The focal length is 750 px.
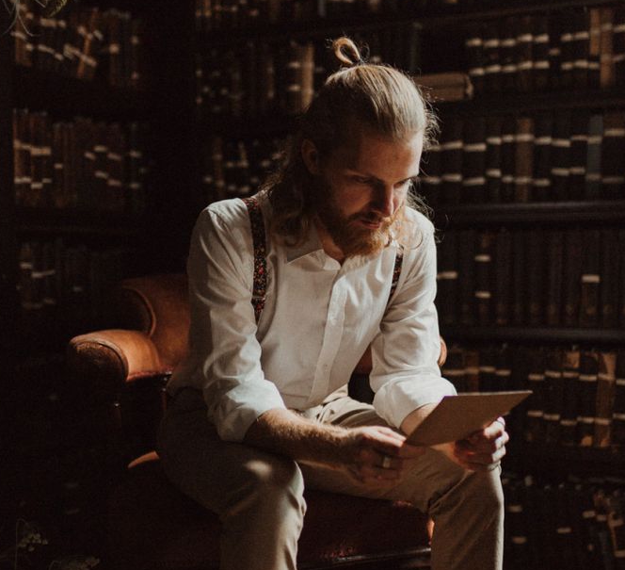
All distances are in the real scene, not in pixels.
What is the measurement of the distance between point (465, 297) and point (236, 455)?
1265 mm

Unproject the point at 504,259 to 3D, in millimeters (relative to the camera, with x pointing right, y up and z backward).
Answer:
(559, 74, -2196)

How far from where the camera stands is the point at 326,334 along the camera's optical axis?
1401 millimetres

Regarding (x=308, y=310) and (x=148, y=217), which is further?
(x=148, y=217)

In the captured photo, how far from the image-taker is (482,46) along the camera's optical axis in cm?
221

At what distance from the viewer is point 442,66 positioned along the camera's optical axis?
2485 mm

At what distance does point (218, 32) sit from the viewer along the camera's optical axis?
249 centimetres

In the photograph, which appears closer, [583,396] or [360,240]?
[360,240]

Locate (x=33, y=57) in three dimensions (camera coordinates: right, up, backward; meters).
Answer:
(-0.82, 0.67, -2.21)

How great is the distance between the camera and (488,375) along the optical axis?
2.21 metres

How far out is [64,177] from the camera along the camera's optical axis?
229 centimetres

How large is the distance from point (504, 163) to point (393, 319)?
93 centimetres

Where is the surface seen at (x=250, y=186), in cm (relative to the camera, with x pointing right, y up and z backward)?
(-21, 33, -251)

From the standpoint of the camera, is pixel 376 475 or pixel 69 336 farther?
pixel 69 336

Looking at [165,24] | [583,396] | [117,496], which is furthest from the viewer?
[165,24]

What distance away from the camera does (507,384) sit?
2195 mm

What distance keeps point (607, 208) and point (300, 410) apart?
113cm

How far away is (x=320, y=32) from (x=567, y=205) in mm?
930

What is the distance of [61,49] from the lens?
2283 millimetres

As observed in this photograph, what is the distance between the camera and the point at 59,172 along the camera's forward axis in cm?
228

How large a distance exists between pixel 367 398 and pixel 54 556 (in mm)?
1136

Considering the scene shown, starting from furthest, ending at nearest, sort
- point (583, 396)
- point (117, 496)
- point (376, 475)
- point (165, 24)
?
point (165, 24) > point (583, 396) > point (117, 496) > point (376, 475)

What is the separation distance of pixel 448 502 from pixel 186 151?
1.70m
